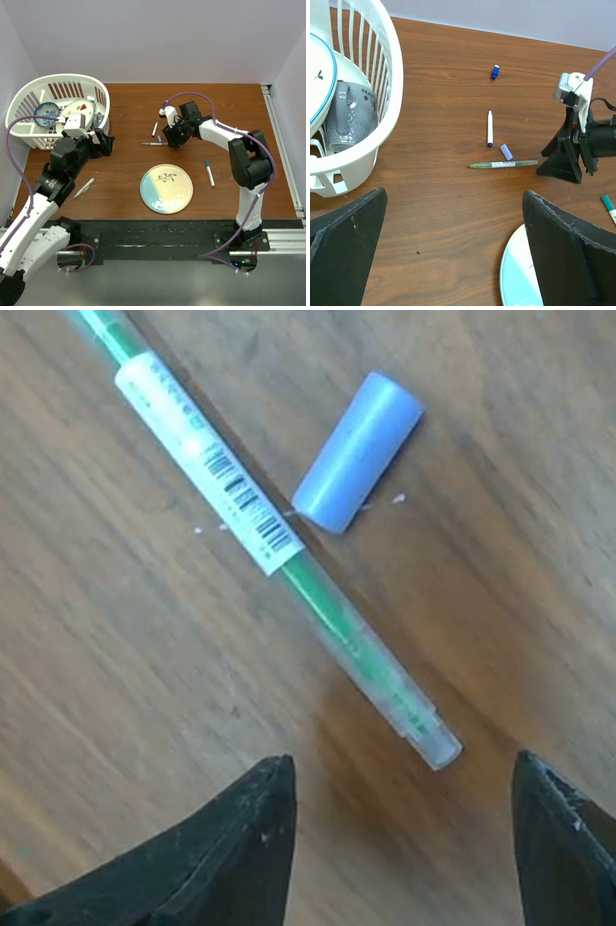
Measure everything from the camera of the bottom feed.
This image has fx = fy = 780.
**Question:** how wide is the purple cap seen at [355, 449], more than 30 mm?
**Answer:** No.

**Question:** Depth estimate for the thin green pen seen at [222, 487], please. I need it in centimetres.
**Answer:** 15.3 cm.

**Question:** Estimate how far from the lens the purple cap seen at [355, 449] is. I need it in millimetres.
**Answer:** 150 mm.

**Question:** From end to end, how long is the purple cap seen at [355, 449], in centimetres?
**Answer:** 3.0 cm.

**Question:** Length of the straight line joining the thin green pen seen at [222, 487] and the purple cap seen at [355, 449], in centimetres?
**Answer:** 2.7 cm.

